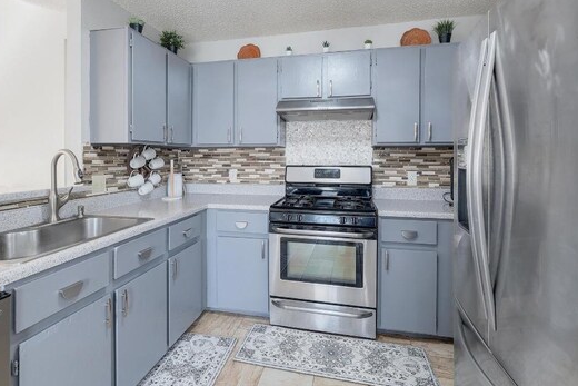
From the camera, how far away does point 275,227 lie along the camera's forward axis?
2374mm

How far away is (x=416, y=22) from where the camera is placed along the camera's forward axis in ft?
8.99

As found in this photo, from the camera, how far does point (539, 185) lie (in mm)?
852

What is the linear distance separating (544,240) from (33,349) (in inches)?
61.6

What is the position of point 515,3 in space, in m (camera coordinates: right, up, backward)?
(0.63, 0.53, -0.93)

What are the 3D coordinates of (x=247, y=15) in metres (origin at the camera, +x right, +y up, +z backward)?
(-0.34, 1.43, -2.54)

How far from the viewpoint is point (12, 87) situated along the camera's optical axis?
277 centimetres

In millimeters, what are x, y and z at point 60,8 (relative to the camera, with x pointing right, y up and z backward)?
(-1835, 1483, -2463)

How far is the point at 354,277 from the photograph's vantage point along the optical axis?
2.30 metres

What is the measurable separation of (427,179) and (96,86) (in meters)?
2.59

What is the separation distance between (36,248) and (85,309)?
0.58 meters

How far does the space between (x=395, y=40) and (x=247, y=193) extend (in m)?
1.86

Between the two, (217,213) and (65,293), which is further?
(217,213)

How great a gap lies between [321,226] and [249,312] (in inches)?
35.5

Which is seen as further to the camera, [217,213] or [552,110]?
[217,213]

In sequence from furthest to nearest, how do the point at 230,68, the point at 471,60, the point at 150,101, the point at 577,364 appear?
the point at 230,68
the point at 150,101
the point at 471,60
the point at 577,364

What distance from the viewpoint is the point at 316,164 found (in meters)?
2.92

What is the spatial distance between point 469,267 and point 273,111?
1916 millimetres

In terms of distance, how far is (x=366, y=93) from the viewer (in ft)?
8.41

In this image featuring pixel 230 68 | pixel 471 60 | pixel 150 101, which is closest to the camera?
pixel 471 60

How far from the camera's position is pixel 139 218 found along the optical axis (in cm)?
186

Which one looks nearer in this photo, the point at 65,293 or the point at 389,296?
the point at 65,293

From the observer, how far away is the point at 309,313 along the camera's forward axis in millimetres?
2360
